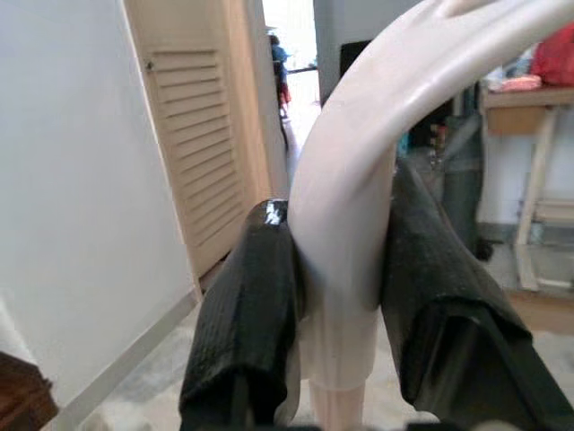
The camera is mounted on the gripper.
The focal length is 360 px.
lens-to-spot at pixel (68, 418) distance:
970 mm
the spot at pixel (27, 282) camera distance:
869 mm
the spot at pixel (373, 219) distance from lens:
65 mm
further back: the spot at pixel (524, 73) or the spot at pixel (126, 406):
The spot at pixel (524, 73)
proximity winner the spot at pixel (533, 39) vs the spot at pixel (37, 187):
The spot at pixel (533, 39)
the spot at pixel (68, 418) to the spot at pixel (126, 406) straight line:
139 mm
